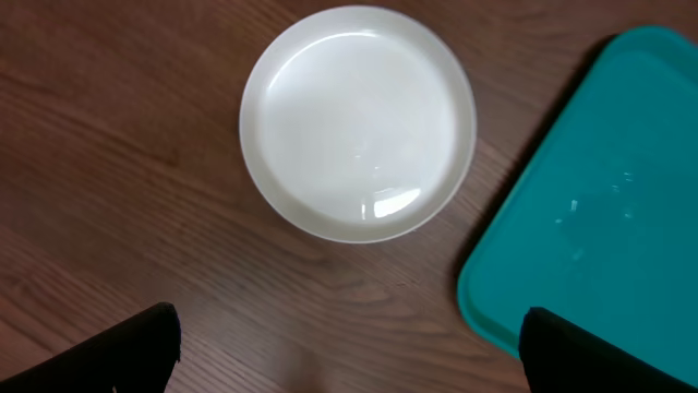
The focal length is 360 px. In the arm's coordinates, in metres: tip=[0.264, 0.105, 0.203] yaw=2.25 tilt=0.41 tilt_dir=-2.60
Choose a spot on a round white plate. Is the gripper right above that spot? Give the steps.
Round white plate: at (357, 110)
Going straight down, the gripper lands at: (335, 227)
Offset right in the image ≈ 0.018 m
Offset up in the image ≈ 0.096 m
Image right, in the arm's axes = (cos(yaw), sin(yaw)) = (cos(2.25), sin(2.25)) = (-0.628, 0.778)
Image up, in the arm's axes = (-sin(yaw), cos(yaw)) = (-0.778, -0.628)
Move = offset right × image right + offset up × image up = 0.018 × (-0.628, 0.778) + 0.096 × (-0.778, -0.628) = (-0.086, -0.046) m
Goal = tip + move = (0.264, 0.105) + (-0.086, -0.046) = (0.178, 0.059) m
Length of the move = √((-0.086)² + (-0.046)²) = 0.098 m
Lined up (within 0.02 m)? 0.098 ≥ 0.02, so no
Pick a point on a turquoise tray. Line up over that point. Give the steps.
Turquoise tray: at (585, 252)
Going straight down, the gripper lands at: (335, 227)
Offset right in the image ≈ 0.225 m
Offset up in the image ≈ -0.025 m
Image right, in the arm's axes = (cos(yaw), sin(yaw)) = (cos(2.25), sin(2.25)) = (-0.628, 0.778)
Image up, in the arm's axes = (-sin(yaw), cos(yaw)) = (-0.778, -0.628)
Move = offset right × image right + offset up × image up = 0.225 × (-0.628, 0.778) + (-0.025) × (-0.778, -0.628) = (-0.122, 0.191) m
Goal = tip + move = (0.264, 0.105) + (-0.122, 0.191) = (0.142, 0.296) m
Length of the move = √((-0.122)² + 0.191²) = 0.227 m
Already lined up (within 0.02 m)? 0.227 ≥ 0.02, so no
